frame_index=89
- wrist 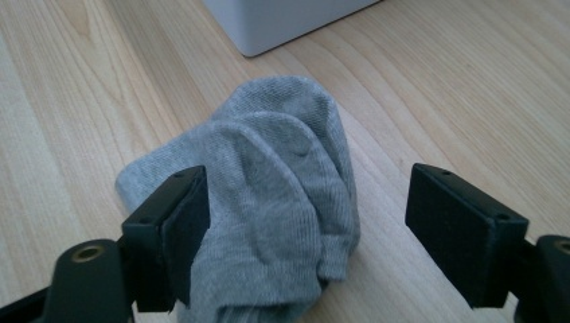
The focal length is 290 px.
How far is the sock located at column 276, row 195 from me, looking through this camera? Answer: ~0.103 metres
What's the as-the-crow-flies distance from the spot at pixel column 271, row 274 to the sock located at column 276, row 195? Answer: ~0.028 metres
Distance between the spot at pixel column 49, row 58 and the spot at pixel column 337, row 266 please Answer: ~0.183 metres
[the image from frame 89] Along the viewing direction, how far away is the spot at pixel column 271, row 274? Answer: ~0.102 metres
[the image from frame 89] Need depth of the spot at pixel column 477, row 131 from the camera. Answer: ~0.154 metres
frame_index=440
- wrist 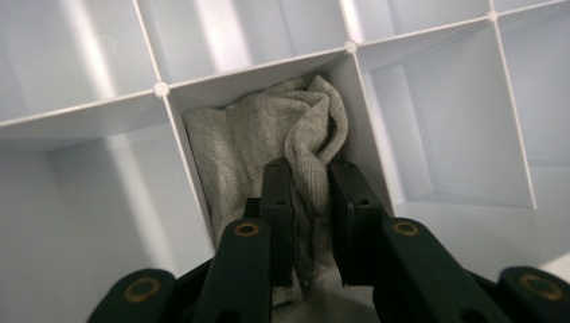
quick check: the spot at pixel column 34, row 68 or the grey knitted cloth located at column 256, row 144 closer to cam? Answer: The grey knitted cloth located at column 256, row 144
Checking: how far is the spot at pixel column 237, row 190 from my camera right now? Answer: ~0.092 metres
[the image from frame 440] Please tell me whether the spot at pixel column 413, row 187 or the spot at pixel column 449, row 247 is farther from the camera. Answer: The spot at pixel column 413, row 187
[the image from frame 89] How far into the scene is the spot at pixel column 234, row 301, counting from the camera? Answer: ~0.094 metres
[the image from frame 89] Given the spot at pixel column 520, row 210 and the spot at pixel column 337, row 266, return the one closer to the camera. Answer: The spot at pixel column 337, row 266
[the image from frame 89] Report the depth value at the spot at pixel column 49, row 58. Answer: ~0.158 metres
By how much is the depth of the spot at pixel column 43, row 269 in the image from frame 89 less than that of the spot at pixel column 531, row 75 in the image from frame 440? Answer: 0.035 metres
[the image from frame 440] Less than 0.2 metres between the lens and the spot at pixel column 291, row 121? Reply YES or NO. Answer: YES
